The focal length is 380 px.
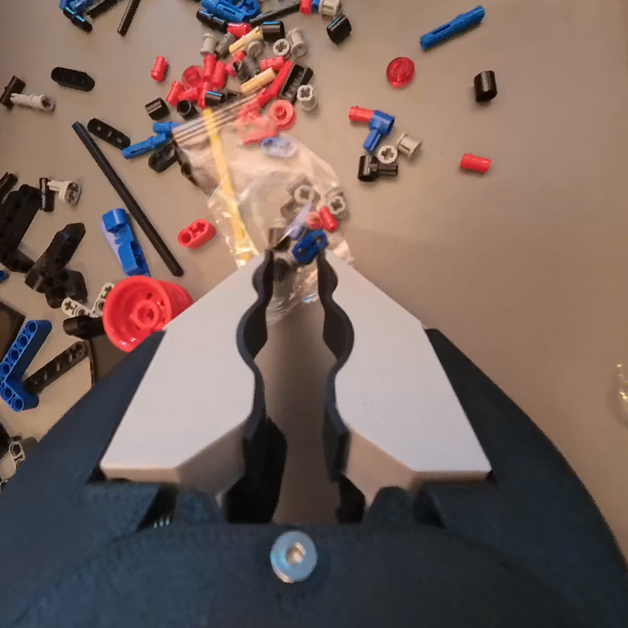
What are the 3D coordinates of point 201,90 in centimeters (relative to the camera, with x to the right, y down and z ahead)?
(-5.0, -10.0, 15.9)

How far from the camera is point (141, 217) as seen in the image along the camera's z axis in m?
0.165

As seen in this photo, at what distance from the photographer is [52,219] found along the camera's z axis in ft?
0.588

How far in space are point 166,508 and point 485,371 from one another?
0.119 m

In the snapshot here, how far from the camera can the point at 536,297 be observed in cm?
14.0

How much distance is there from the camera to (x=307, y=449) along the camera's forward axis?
15.4cm

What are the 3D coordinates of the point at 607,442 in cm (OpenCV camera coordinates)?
(9.9, 4.3, 13.5)

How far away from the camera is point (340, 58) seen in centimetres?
15.4

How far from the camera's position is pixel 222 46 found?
159mm

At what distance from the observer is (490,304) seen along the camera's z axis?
14.2cm

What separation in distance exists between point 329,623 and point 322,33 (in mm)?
192

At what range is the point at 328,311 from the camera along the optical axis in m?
0.104

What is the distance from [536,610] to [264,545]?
33mm

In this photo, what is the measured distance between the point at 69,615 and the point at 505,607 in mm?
51

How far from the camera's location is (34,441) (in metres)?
0.177

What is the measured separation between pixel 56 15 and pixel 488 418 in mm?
265

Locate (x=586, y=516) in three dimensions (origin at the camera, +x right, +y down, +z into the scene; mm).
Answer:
(41, 30, 61)
